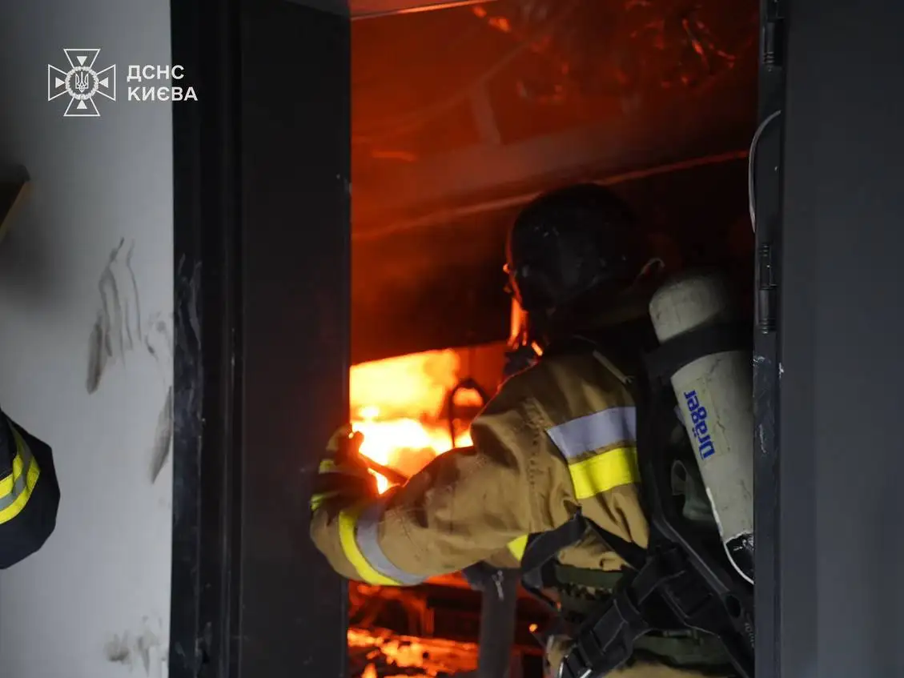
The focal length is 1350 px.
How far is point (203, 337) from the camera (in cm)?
228.2
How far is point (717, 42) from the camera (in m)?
2.968
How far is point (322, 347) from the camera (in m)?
2.429
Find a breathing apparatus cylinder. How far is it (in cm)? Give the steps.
Location: (717, 411)
Endpoints: (685, 277), (753, 580)
Size in the image = sqrt((753 - 685)^2 + (580 - 277)^2) = 311 px
Real size ≈ 48.8 cm
Depth = focal length * real size / size in the image = 1350 * 48.8 / 311 = 211.8 cm
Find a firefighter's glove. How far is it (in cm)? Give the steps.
Location: (343, 474)
Endpoints: (332, 505), (355, 432)
Size in the image = sqrt((355 - 332)^2 + (505 - 432)^2) = 77 px
Real size ≈ 13.8 cm
Depth = focal length * real size / size in the image = 1350 * 13.8 / 77 = 241.9 cm
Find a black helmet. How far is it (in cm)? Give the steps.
Location: (573, 249)
Endpoints: (509, 278), (636, 219)
Size in the image = sqrt((636 - 509)^2 + (278 - 219)^2) = 140 px
Real size ≈ 27.6 cm
Depth = focal length * real size / size in the image = 1350 * 27.6 / 140 = 266.1 cm
